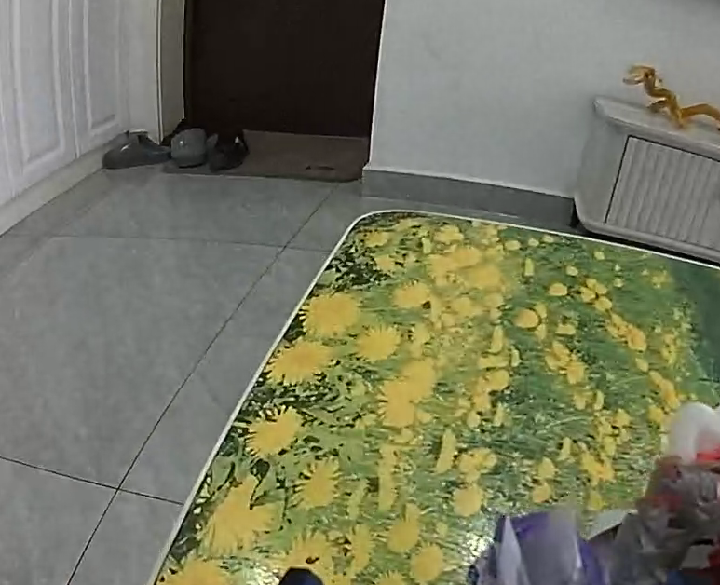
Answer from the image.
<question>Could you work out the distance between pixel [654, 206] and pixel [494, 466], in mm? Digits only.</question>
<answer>1225</answer>
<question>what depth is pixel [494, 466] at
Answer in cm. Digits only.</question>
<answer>21.5</answer>
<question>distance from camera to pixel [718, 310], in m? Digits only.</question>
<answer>0.327</answer>
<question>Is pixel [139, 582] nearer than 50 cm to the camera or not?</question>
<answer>no</answer>
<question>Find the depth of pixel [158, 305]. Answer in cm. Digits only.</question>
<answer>124.3</answer>
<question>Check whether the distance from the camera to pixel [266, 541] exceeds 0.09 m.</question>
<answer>yes</answer>
